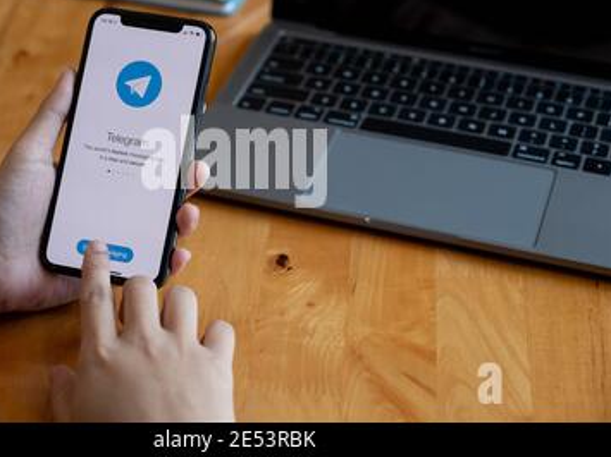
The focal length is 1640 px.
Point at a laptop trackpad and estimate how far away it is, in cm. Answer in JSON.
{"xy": [438, 189], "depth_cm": 99.5}
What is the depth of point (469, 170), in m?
1.009
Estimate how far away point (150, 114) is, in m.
0.937
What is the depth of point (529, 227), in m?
0.969
